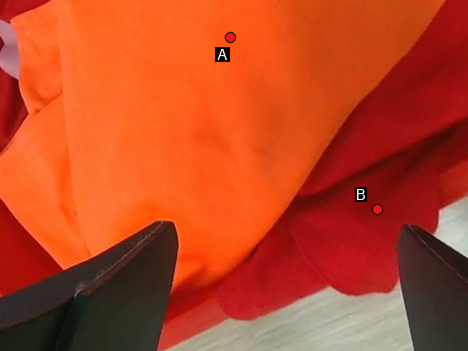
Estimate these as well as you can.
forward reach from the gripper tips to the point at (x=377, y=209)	3.4 centimetres
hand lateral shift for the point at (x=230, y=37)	left: 2.4 centimetres
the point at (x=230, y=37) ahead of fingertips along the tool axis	9.1 centimetres
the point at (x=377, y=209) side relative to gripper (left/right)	right
